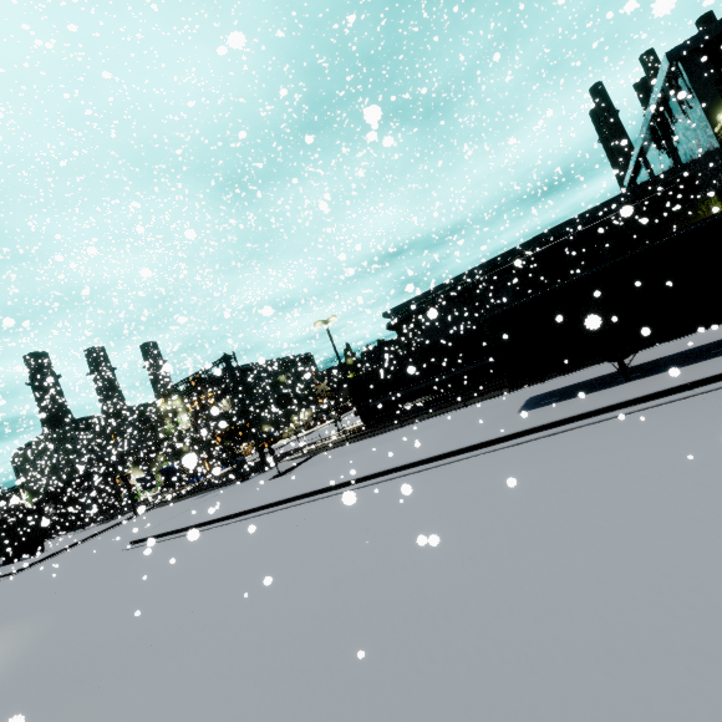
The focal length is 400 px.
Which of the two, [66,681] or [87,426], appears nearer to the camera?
[66,681]

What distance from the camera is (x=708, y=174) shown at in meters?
28.8

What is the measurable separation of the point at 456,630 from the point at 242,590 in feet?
18.9

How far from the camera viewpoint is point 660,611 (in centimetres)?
375

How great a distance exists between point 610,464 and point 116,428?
74877 millimetres

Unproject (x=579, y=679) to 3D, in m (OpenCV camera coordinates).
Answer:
(1.91, 2.79, 3.43)

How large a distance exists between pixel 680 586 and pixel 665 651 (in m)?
0.91

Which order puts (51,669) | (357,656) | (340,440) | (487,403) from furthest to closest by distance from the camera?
(340,440) → (487,403) → (51,669) → (357,656)

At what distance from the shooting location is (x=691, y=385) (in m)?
9.59

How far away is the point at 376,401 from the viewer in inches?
1199

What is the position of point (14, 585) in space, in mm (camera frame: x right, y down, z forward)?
(-20201, 13165, 24062)

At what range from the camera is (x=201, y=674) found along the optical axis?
19.9ft

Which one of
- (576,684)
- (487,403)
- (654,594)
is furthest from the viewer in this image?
(487,403)

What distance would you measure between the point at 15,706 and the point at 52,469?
7492 centimetres

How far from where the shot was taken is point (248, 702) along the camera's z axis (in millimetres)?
4973

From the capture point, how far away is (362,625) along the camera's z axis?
5.58 meters

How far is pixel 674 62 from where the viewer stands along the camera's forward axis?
24.7m

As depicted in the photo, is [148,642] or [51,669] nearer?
[148,642]

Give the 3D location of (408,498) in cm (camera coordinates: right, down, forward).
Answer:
(126, 360, 1035)

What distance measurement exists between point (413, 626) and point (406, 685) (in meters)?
0.93

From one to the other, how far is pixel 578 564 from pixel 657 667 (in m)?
1.76

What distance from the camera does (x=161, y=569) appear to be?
1355cm

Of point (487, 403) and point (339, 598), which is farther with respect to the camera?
point (487, 403)
